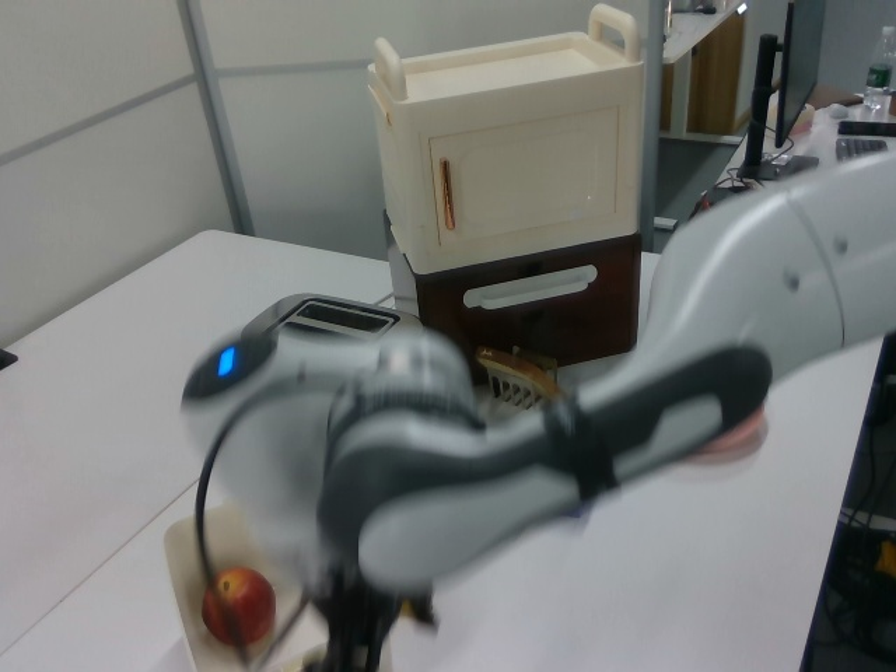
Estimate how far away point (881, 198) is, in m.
0.465
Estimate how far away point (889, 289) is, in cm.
46.5
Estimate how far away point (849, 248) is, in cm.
46.1
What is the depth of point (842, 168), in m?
0.489
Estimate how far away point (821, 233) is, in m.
0.465
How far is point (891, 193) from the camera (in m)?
0.465
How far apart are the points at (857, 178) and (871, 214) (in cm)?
2.6
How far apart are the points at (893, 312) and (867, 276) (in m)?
0.031
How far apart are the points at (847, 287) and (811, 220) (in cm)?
4.1
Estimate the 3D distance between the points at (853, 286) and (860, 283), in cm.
0.4
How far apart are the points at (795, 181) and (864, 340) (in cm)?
10.0
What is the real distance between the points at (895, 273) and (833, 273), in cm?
3.3
